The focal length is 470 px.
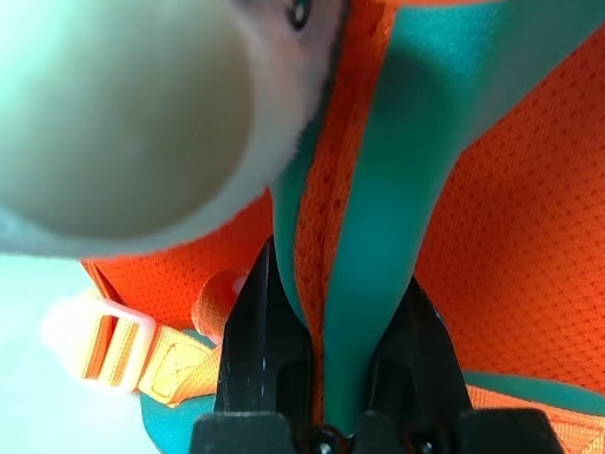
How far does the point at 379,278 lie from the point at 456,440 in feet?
0.09

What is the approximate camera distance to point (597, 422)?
4.99 inches

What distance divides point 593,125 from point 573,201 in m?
0.02

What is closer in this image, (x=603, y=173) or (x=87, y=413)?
(x=603, y=173)

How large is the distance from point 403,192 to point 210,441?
0.04 m

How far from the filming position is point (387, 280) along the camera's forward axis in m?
0.08

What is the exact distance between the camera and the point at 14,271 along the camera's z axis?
0.895 ft

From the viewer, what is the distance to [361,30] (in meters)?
0.06

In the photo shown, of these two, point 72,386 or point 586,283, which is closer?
point 586,283

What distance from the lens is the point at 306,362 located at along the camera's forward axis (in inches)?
3.19

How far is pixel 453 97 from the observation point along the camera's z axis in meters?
0.06

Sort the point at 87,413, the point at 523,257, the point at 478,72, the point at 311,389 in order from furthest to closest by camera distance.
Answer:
the point at 87,413
the point at 523,257
the point at 311,389
the point at 478,72

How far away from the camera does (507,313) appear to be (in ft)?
0.40

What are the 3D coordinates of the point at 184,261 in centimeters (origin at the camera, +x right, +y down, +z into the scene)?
(-3.8, 1.1, 14.7)

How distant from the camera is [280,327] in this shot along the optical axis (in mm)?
85

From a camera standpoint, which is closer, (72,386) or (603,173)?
(603,173)

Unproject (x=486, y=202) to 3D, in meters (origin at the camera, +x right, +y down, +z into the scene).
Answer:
(0.044, -0.006, 0.113)

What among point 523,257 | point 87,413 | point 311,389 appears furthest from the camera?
point 87,413

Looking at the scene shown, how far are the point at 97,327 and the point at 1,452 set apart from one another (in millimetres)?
107

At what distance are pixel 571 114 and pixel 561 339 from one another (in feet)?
0.19

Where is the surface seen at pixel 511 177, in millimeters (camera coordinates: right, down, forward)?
(48, -12, 109)

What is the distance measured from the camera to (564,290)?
0.12 meters
